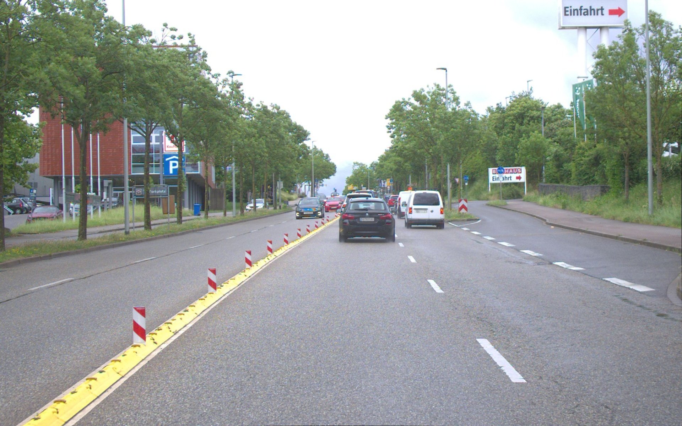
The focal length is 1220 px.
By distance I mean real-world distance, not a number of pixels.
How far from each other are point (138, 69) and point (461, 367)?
3337cm

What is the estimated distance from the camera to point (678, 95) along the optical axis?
167 feet

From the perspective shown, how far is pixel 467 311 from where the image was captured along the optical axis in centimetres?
1618

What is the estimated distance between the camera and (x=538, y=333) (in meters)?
13.7

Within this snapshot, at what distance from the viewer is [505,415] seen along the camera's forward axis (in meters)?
8.59

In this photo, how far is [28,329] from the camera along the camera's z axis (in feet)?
46.7

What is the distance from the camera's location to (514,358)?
11.4 meters

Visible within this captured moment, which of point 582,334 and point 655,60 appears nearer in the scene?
point 582,334

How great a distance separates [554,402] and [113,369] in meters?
3.97

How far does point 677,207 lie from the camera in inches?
2057

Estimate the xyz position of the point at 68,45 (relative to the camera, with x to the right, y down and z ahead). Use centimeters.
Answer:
(-742, -446, 3348)

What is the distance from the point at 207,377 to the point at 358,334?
2.92 metres

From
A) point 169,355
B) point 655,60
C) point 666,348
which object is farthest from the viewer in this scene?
point 655,60

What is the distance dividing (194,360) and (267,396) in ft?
6.46

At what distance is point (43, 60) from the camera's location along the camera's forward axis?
3311 cm

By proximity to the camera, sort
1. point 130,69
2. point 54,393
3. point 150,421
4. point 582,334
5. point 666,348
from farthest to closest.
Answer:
point 130,69, point 582,334, point 666,348, point 54,393, point 150,421

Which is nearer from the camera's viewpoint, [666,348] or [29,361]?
[29,361]

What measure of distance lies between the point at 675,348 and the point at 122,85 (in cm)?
3386

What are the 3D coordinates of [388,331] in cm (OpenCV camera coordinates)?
(56, 137, 1365)

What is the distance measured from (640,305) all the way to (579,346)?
538cm

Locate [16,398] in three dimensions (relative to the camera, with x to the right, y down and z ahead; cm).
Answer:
(-245, 144, 926)

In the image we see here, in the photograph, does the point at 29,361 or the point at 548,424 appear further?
the point at 29,361

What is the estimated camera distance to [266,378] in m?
10.3
